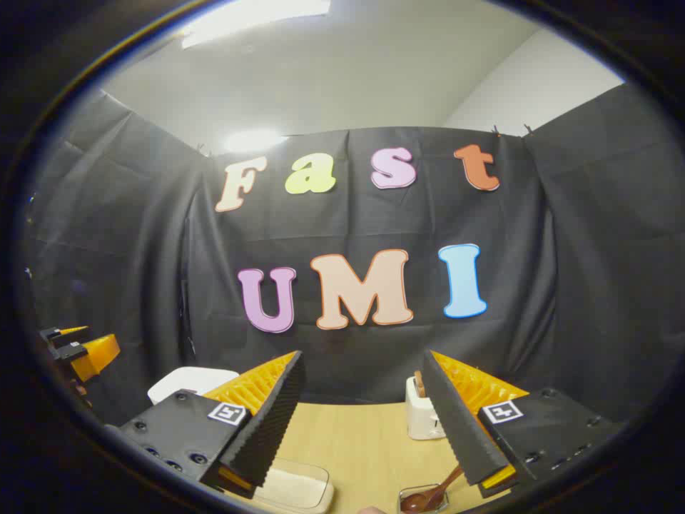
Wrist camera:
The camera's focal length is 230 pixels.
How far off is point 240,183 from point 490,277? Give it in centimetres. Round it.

119 cm

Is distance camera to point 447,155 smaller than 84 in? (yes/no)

yes

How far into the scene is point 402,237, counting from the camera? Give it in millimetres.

Roughly 853 mm from the viewpoint.

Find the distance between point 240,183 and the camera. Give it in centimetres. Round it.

Close to 97 cm.

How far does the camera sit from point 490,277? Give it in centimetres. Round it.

Looks like 76 cm.

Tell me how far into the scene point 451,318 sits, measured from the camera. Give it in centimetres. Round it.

Around 76 cm.

